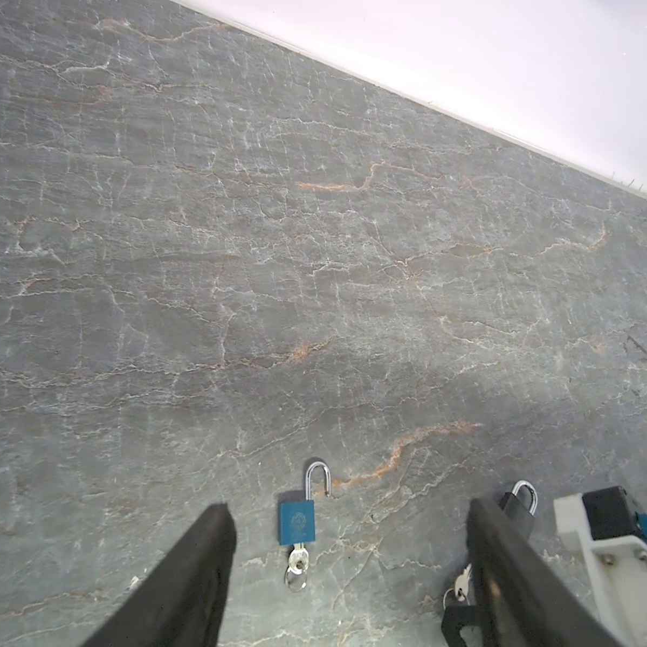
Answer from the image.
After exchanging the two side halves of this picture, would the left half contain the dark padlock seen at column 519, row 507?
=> Yes.
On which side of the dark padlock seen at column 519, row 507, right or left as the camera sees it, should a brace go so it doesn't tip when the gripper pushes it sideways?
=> Right.
